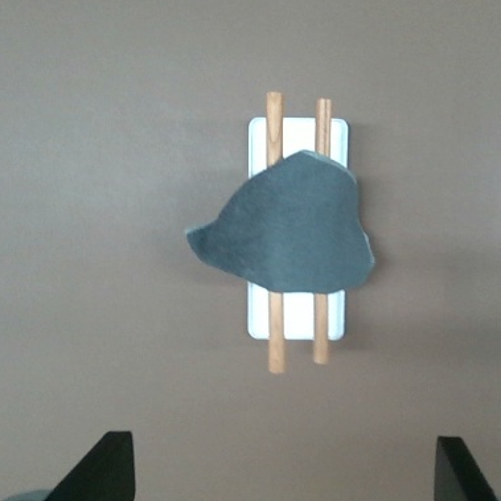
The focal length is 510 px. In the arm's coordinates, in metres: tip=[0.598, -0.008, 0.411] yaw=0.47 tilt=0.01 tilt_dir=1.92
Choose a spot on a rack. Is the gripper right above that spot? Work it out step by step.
Rack: at (298, 315)
Spot straight below the gripper: (309, 300)
Gap right in the image ~ -0.013 m
Gap up in the image ~ -0.016 m
Image right, in the arm's axes = (cos(yaw), sin(yaw)) = (cos(0.47), sin(0.47)) = (0.892, 0.453)
Image up, in the arm's axes = (-sin(yaw), cos(yaw)) = (-0.453, 0.892)
Move = gap right * image right + gap up * image up = -0.013 * (0.892, 0.453) + (-0.016) * (-0.453, 0.892) = (-0.004, -0.020) m
New position = tip + move = (0.598, -0.008) + (-0.004, -0.020) = (0.594, -0.028) m
Distance to move = sqrt((-0.004)**2 + (-0.020)**2) = 0.02040 m
Lined up (within 0.02 m)? 0.02040 >= 0.02, so no
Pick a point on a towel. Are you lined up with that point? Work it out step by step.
Towel: at (287, 226)
Spot straight below the gripper: (309, 300)
Gap right in the image ~ -0.014 m
Gap up in the image ~ 0.080 m
Image right, in the arm's axes = (cos(yaw), sin(yaw)) = (cos(0.47), sin(0.47)) = (0.892, 0.453)
Image up, in the arm's axes = (-sin(yaw), cos(yaw)) = (-0.453, 0.892)
Move = gap right * image right + gap up * image up = -0.014 * (0.892, 0.453) + 0.080 * (-0.453, 0.892) = (-0.049, 0.065) m
New position = tip + move = (0.598, -0.008) + (-0.049, 0.065) = (0.549, 0.057) m
Distance to move = sqrt((-0.049)**2 + 0.065**2) = 0.081 m
Lined up (within 0.02 m)? 0.081 >= 0.02, so no
